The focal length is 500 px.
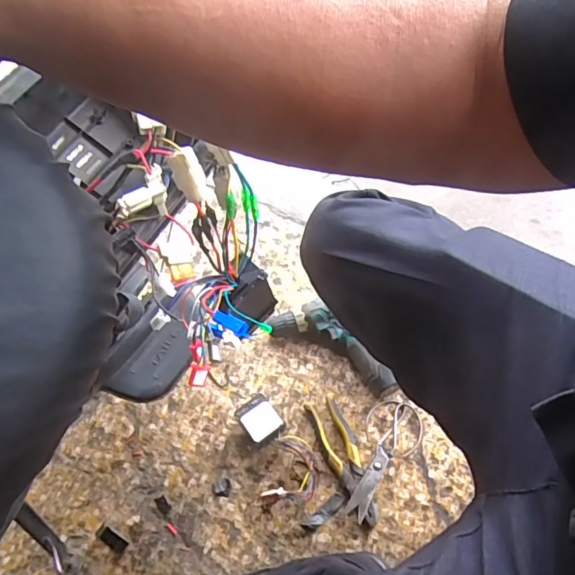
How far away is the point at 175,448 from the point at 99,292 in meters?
0.61

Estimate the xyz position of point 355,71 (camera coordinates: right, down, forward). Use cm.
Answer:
(2.8, -8.9, 20.6)

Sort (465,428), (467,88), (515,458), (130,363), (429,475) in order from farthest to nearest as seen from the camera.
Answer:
(429,475), (130,363), (465,428), (515,458), (467,88)

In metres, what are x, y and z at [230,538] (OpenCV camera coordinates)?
(-0.080, 0.351, 0.702)

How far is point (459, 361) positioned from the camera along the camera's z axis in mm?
458

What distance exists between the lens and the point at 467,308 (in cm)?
45.8

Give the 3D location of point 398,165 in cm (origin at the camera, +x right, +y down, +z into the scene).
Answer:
(5.2, -5.7, 23.4)

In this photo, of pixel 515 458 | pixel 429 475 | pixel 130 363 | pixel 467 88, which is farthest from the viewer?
pixel 429 475

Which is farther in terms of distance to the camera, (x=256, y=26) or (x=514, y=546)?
(x=514, y=546)

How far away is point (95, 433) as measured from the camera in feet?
2.58

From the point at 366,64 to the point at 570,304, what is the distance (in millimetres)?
314

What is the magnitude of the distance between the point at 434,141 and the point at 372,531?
628mm

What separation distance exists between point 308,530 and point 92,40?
679mm

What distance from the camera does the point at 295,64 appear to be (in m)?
0.20

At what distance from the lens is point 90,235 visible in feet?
0.73

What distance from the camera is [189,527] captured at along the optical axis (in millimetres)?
712

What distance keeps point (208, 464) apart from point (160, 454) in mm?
77

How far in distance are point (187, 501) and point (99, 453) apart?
159 millimetres

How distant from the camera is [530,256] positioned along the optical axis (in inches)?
18.60

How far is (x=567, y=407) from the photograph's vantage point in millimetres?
317

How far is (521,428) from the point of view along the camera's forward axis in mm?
400

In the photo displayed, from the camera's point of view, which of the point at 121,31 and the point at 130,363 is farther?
the point at 130,363

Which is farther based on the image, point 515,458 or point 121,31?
point 515,458
